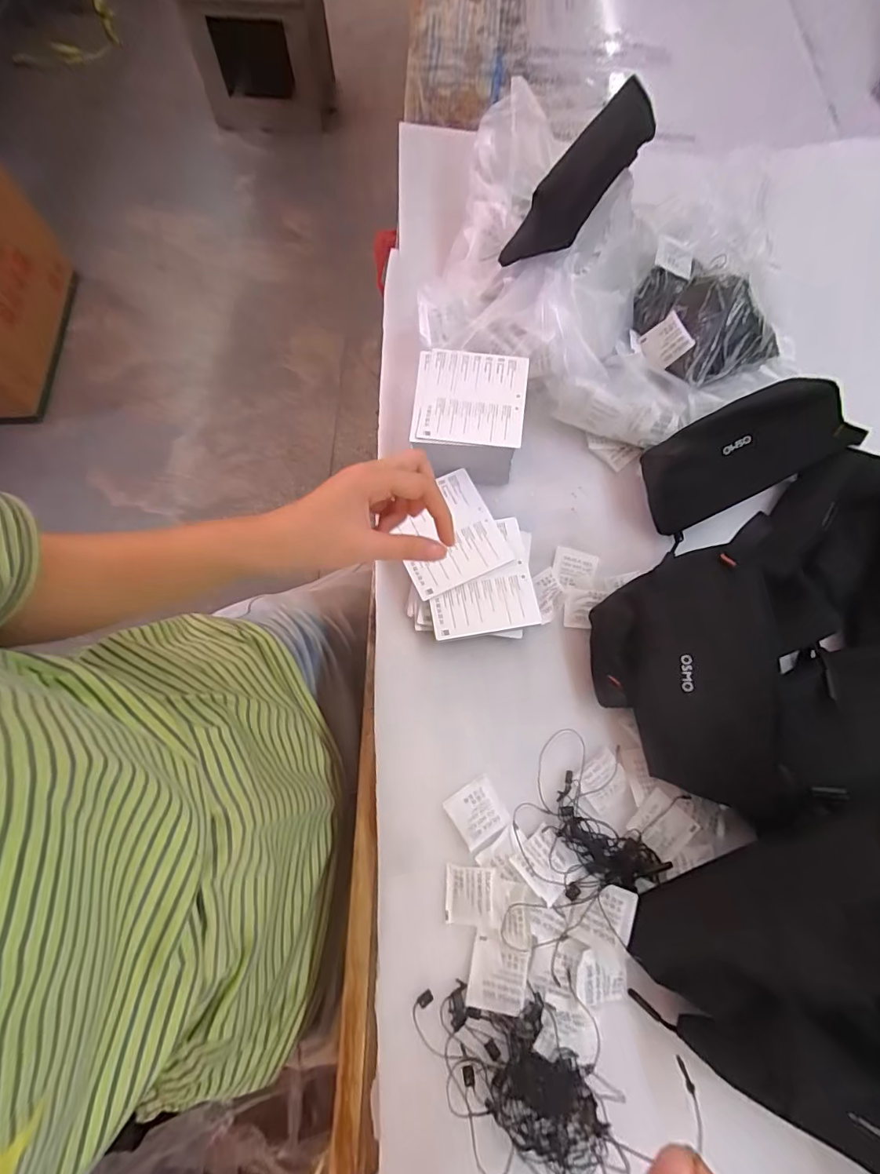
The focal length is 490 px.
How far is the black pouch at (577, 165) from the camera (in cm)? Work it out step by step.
Edge pixels: (642, 84), (502, 267)
Real span: about 22.1 cm
Span in the image = sqrt((642 - 502)^2 + (267 - 84)^2) = 230 px
Distance = focal length * real span / span in the image = 490 * 22.1 / 230 = 47.1 cm
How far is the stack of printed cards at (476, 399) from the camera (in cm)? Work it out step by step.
Edge pixels: (414, 399), (526, 399)
Real span: about 10.1 cm
Span in the image = 526 - 414 = 112 px
Distance = focal length * real span / span in the image = 490 * 10.1 / 112 = 44.2 cm
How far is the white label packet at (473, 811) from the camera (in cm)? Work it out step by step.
Edge pixels: (461, 787), (494, 841)
Real span: about 4.8 cm
Span in the image = sqrt((494 - 461)^2 + (841 - 787)^2) = 63 px
Distance = focal length * real span / span in the image = 490 * 4.8 / 63 = 37.3 cm
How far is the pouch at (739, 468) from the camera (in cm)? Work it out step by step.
Edge pixels: (646, 500), (841, 399)
Real span: about 20.3 cm
Span in the image = sqrt((841 - 646)^2 + (500 - 399)^2) = 220 px
Distance = focal length * real span / span in the image = 490 * 20.3 / 220 = 45.2 cm
